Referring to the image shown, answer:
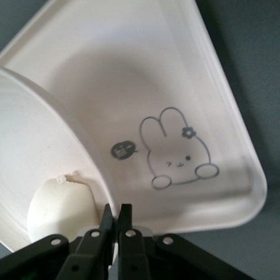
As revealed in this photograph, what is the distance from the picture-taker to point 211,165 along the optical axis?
0.556 feet

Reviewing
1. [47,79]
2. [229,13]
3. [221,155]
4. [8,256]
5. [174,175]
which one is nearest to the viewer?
[8,256]

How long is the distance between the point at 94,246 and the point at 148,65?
12.6cm

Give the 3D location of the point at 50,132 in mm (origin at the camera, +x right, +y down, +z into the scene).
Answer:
(-71, -6, 176)

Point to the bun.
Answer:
(60, 207)

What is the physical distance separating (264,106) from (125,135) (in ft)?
0.340

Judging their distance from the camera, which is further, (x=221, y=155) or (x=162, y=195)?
(x=162, y=195)

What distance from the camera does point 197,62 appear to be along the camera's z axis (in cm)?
15.4

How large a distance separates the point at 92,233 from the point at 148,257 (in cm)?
3.2

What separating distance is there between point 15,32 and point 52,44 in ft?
0.171

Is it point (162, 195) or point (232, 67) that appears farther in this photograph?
point (162, 195)

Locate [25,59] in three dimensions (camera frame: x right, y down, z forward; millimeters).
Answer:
(-116, -82, 221)

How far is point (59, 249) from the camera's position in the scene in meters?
0.104

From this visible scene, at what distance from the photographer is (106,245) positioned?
0.119m

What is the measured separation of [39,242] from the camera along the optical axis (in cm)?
10.7

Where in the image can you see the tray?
[174, 76]

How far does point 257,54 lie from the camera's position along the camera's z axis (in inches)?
5.55

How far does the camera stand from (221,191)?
0.171 metres

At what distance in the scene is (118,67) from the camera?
0.583ft
